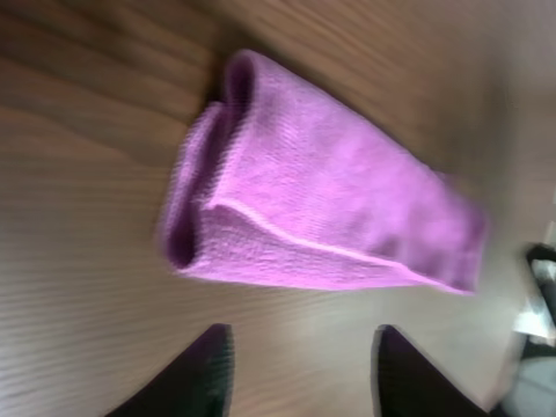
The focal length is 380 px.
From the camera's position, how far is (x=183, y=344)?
0.20 metres

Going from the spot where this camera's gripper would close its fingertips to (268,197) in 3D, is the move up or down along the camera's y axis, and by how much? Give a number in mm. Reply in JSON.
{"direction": "up", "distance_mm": 39}

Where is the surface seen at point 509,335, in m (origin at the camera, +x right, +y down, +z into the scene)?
(0.488, 0.268, 0.762)

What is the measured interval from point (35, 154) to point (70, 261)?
0.04m

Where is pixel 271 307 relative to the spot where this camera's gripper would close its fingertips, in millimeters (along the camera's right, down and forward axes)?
(-8, 30, 149)

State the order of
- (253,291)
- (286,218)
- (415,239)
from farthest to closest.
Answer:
(415,239) → (253,291) → (286,218)

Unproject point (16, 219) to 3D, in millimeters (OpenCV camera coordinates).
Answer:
(-94, 4, 140)

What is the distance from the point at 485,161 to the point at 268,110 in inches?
14.27

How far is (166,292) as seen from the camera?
189 millimetres

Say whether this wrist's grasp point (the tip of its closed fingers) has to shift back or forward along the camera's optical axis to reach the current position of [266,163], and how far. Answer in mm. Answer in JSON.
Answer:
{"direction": "forward", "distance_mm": 80}

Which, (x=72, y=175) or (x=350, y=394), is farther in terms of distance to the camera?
(x=350, y=394)

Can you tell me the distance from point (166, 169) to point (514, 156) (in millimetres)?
499

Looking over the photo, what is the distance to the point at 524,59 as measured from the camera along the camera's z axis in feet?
1.42

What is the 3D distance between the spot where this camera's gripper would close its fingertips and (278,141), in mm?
103

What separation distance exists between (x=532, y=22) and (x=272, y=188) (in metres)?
0.43

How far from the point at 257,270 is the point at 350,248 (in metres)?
0.08

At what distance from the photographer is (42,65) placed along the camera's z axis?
13.3 cm

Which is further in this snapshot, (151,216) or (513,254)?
(513,254)

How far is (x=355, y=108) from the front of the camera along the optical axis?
9.78 inches

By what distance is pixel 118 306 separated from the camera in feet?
0.57

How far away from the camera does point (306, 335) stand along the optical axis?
0.913 feet

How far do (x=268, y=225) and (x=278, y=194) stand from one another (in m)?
0.02

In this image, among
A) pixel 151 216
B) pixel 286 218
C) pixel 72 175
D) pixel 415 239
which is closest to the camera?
pixel 72 175

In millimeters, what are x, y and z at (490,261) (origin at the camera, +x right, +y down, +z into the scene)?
(317, 79, 542)

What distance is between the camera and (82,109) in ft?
0.48

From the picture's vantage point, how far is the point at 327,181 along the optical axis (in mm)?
215
